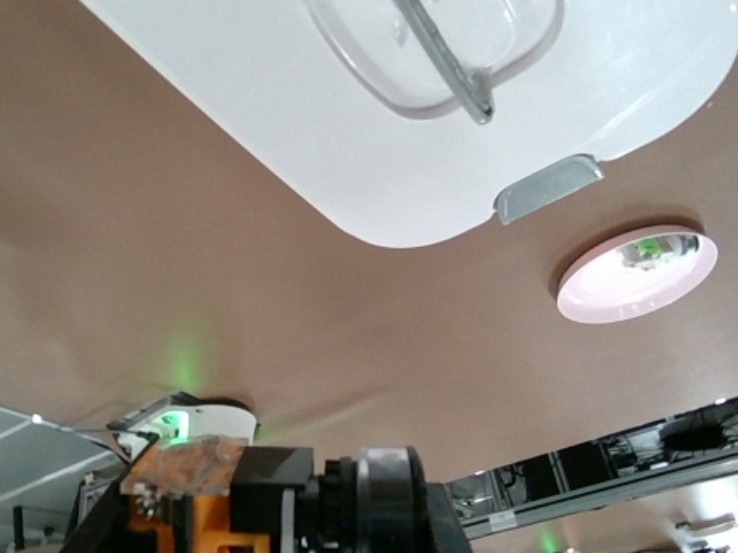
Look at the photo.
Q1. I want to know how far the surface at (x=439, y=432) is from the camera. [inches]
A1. 45.4

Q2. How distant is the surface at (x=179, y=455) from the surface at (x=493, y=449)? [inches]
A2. 48.0

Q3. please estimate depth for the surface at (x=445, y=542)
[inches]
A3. 5.0

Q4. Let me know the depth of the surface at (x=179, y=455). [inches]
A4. 5.5

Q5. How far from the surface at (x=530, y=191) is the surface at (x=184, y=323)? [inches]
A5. 18.5

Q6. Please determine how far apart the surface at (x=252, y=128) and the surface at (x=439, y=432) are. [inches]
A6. 36.6

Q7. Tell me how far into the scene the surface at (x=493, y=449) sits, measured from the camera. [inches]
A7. 50.5

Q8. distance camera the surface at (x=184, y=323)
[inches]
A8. 28.4

